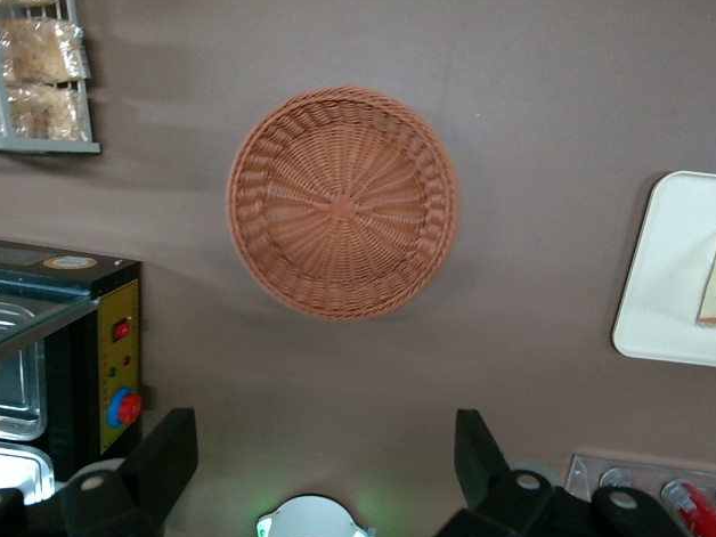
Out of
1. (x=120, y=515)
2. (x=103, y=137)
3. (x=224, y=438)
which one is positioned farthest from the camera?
(x=224, y=438)

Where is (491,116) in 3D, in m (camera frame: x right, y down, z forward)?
(0.174, -0.197, 0.573)

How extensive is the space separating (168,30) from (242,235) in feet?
0.915

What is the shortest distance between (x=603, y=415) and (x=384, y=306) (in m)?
0.393

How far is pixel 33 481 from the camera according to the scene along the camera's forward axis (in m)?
0.609

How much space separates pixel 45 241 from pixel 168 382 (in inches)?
10.85

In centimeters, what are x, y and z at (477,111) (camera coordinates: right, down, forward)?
(15.4, -20.4, 57.3)

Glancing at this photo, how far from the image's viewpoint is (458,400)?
67.5cm

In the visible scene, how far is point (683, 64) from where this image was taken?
545 millimetres

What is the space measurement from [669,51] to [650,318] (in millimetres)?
350

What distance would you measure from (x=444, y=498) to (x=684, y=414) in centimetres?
39.3

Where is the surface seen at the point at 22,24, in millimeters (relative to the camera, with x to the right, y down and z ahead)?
(-403, -292, 539)

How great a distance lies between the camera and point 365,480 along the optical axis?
2.362ft

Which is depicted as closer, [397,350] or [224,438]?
[397,350]

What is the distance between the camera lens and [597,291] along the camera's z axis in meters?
0.622

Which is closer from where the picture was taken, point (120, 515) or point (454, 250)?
point (120, 515)

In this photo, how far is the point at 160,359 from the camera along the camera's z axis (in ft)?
2.252

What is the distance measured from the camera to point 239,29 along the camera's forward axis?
56.5 cm

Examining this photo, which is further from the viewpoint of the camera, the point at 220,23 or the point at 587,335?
the point at 587,335

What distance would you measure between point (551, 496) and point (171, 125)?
0.631 meters

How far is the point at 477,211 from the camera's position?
0.604m

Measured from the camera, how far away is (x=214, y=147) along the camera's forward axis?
603 millimetres

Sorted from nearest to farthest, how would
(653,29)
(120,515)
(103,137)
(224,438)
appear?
(120,515) → (653,29) → (103,137) → (224,438)
